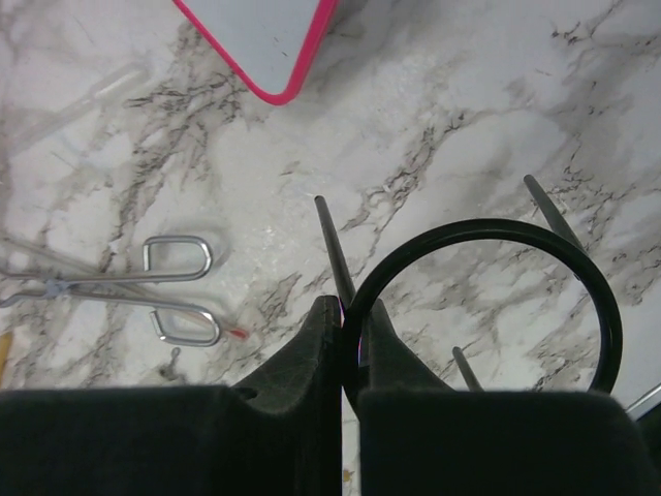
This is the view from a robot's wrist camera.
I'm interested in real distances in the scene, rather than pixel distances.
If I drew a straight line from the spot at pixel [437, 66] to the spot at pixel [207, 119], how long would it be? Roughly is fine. Roughly 14 cm in a straight line.
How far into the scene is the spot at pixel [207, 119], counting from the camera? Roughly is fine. 29 cm from the camera.
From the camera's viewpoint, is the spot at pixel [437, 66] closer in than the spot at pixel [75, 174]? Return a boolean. True
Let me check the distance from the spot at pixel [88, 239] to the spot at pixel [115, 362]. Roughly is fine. I get 9 cm.
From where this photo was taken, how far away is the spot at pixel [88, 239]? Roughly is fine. Looks like 32 cm.
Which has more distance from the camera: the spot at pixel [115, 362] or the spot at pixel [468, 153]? That's the spot at pixel [115, 362].
